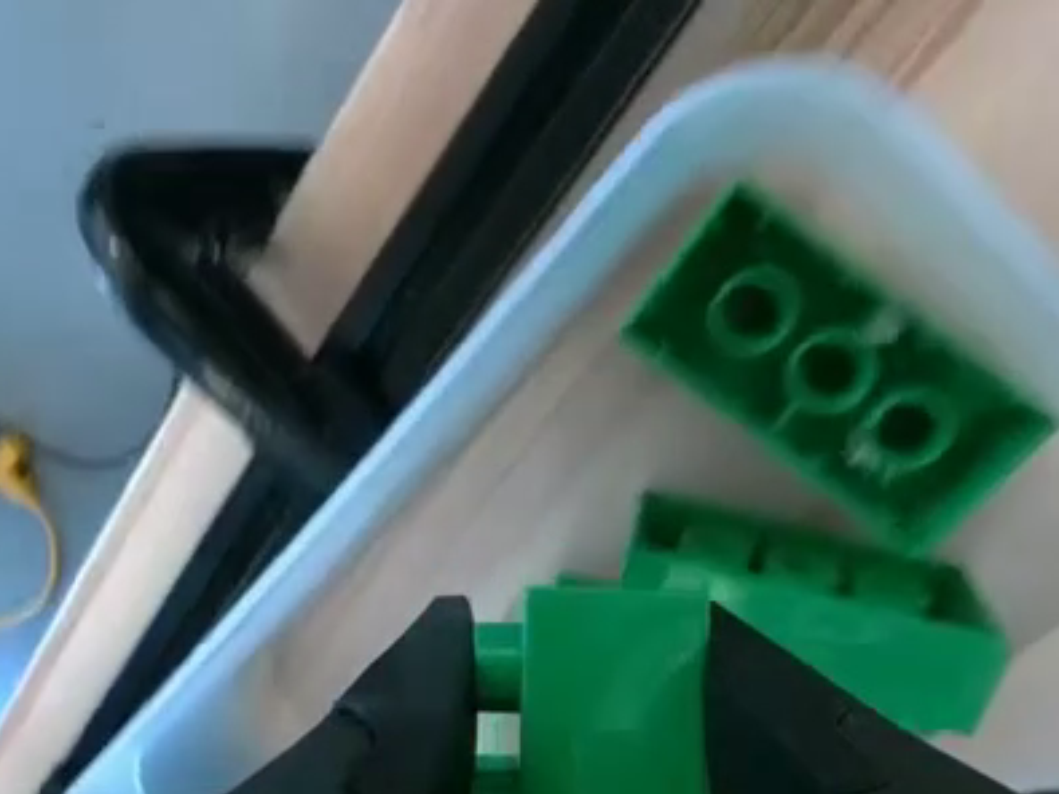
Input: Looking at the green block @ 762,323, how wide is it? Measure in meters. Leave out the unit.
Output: 0.030
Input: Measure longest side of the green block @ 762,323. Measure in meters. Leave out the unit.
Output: 0.063
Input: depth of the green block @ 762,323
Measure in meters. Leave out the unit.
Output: 0.143
